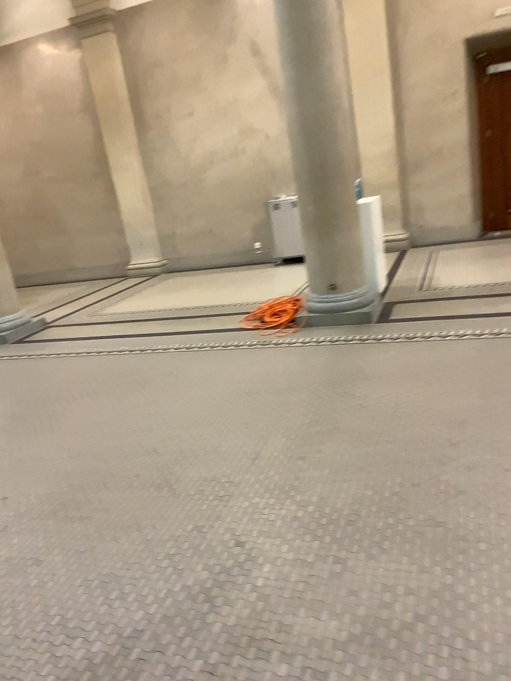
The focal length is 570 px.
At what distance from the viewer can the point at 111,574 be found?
2.29 meters

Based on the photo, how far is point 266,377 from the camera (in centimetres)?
421

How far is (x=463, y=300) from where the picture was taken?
191 inches

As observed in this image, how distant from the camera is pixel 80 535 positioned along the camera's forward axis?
2594 mm

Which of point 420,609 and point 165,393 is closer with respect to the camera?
point 420,609

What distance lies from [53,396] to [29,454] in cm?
103

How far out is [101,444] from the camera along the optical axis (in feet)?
11.6

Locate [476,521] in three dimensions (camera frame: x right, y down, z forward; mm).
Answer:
(887, 753, 2260)

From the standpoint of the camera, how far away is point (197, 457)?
3176mm

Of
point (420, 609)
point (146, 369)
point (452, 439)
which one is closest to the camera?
point (420, 609)

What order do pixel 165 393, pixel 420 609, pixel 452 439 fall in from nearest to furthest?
pixel 420 609, pixel 452 439, pixel 165 393

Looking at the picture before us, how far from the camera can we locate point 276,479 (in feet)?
9.25

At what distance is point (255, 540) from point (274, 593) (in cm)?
33

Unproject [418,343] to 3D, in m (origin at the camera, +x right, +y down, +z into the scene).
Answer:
(1.27, 0.08, 4.38)

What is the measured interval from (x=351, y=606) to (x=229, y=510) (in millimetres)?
816

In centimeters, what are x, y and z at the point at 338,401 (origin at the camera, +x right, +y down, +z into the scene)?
(53, 44, 359)

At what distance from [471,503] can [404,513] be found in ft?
0.94

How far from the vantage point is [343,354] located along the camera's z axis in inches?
174

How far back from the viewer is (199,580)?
7.16 ft

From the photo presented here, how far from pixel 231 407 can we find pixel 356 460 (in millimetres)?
1158

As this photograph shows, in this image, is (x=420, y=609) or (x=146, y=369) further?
(x=146, y=369)

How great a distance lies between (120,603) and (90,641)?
177mm
